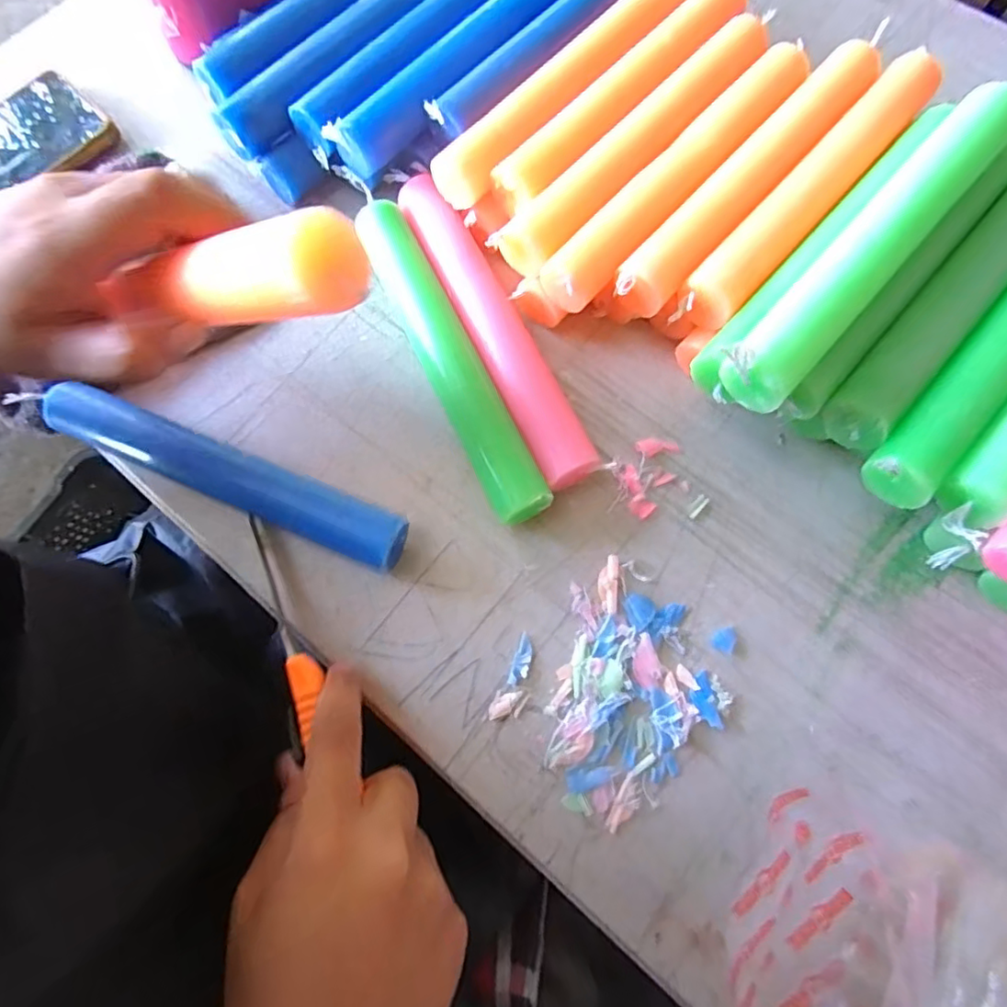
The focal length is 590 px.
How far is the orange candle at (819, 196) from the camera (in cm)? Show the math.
Edges: (934, 60), (688, 320)
Real span ≈ 18.8 cm
Span in the image = √((934 − 688)² + (320 − 60)²) = 358 px
Distance = focal length × real span ÷ span in the image = 590 × 18.8 ÷ 358 = 31.0 cm
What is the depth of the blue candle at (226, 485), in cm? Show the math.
Edges: (41, 395), (402, 550)
Real span ≈ 19.7 cm
Span in the image = √((402 − 41)² + (550 − 395)²) = 393 px
Distance = focal length × real span ÷ span in the image = 590 × 19.7 ÷ 393 = 29.6 cm
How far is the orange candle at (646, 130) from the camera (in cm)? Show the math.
Edges: (507, 262), (755, 19)
Real span ≈ 18.8 cm
Span in the image = √((755 − 507)² + (262 − 19)²) = 347 px
Distance = focal length × real span ÷ span in the image = 590 × 18.8 ÷ 347 = 32.0 cm
